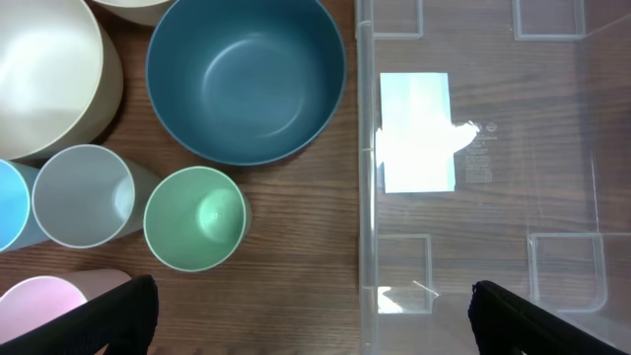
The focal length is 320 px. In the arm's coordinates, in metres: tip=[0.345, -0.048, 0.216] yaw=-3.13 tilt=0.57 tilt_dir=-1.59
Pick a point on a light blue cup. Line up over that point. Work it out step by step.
Light blue cup: pixel (23, 235)
Going straight down, the gripper lands at: (310, 237)
Gap right in the image ~ -0.215 m
Gap up in the image ~ 0.004 m
Image right, in the arm's axes = (cos(yaw), sin(yaw)) = (cos(-3.13), sin(-3.13)) = (-1.000, -0.012)
Image up, in the arm's axes = (-sin(yaw), cos(yaw)) = (0.012, -1.000)
Move = gap right * image right + gap up * image up = -0.215 * (-1.000, -0.012) + 0.004 * (0.012, -1.000) = (0.215, -0.001) m
Goal = tip + move = (0.345, -0.048) + (0.215, -0.001) = (0.560, -0.049) m
Distance to move = sqrt(0.215**2 + (-0.001)**2) = 0.215 m
Lined up to begin with (within 0.02 m)? 0.215 >= 0.02, so no
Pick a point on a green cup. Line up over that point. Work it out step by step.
Green cup: pixel (198, 213)
Going straight down, the gripper lands at: (310, 237)
Gap right in the image ~ -0.111 m
Gap up in the image ~ 0.022 m
Image right, in the arm's axes = (cos(yaw), sin(yaw)) = (cos(-3.13), sin(-3.13)) = (-1.000, -0.012)
Image up, in the arm's axes = (-sin(yaw), cos(yaw)) = (0.012, -1.000)
Move = gap right * image right + gap up * image up = -0.111 * (-1.000, -0.012) + 0.022 * (0.012, -1.000) = (0.111, -0.021) m
Goal = tip + move = (0.345, -0.048) + (0.111, -0.021) = (0.456, -0.069) m
Distance to move = sqrt(0.111**2 + (-0.021)**2) = 0.113 m
Lined up to begin with (within 0.02 m)? 0.113 >= 0.02, so no
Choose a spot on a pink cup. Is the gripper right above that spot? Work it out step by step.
Pink cup: pixel (44, 296)
Going straight down, the gripper lands at: (310, 237)
Gap right in the image ~ -0.217 m
Gap up in the image ~ -0.047 m
Image right, in the arm's axes = (cos(yaw), sin(yaw)) = (cos(-3.13), sin(-3.13)) = (-1.000, -0.012)
Image up, in the arm's axes = (-sin(yaw), cos(yaw)) = (0.012, -1.000)
Move = gap right * image right + gap up * image up = -0.217 * (-1.000, -0.012) + (-0.047) * (0.012, -1.000) = (0.216, 0.050) m
Goal = tip + move = (0.345, -0.048) + (0.216, 0.050) = (0.561, 0.002) m
Distance to move = sqrt(0.216**2 + 0.050**2) = 0.222 m
Lined up (within 0.02 m)? 0.222 >= 0.02, so no
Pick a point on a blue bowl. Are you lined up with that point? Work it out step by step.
Blue bowl: pixel (246, 55)
Going straight down, the gripper lands at: (310, 237)
Gap right in the image ~ -0.070 m
Gap up in the image ~ 0.186 m
Image right, in the arm's axes = (cos(yaw), sin(yaw)) = (cos(-3.13), sin(-3.13)) = (-1.000, -0.012)
Image up, in the arm's axes = (-sin(yaw), cos(yaw)) = (0.012, -1.000)
Move = gap right * image right + gap up * image up = -0.070 * (-1.000, -0.012) + 0.186 * (0.012, -1.000) = (0.072, -0.185) m
Goal = tip + move = (0.345, -0.048) + (0.072, -0.185) = (0.417, -0.233) m
Distance to move = sqrt(0.072**2 + (-0.185)**2) = 0.199 m
Lined up (within 0.02 m)? 0.199 >= 0.02, so no
